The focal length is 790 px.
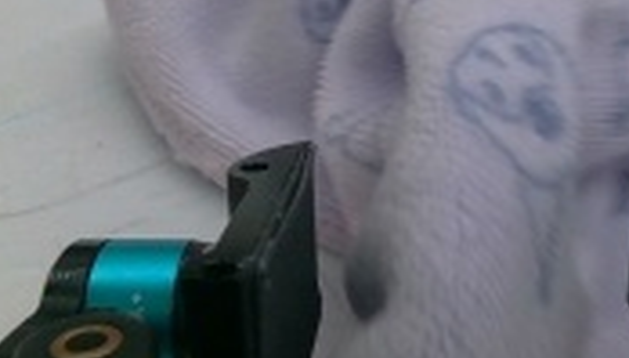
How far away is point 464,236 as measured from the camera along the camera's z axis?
0.085 meters

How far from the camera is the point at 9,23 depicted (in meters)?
0.181

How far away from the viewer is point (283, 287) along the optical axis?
0.083 metres

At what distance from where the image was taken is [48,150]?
160mm

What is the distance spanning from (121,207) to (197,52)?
0.034 metres

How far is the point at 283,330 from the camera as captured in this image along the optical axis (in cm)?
8.4

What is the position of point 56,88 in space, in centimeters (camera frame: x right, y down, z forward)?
(-5.3, -1.9, 16.9)

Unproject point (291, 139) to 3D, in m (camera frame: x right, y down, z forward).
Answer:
(-0.004, -0.007, 0.148)

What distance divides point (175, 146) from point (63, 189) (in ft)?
0.072

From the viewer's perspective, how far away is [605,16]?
0.396ft

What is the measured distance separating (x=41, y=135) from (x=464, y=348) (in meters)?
0.109

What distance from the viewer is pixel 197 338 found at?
0.249 ft

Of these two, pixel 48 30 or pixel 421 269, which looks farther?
pixel 48 30

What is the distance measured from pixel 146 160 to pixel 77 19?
4.4cm

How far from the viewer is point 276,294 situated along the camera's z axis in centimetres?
8.0

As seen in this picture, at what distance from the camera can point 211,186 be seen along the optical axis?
153 millimetres

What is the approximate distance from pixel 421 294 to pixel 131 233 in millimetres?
79

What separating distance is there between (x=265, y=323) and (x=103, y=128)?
9.8 cm

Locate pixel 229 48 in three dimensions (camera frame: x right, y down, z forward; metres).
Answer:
(-0.017, -0.026, 0.162)
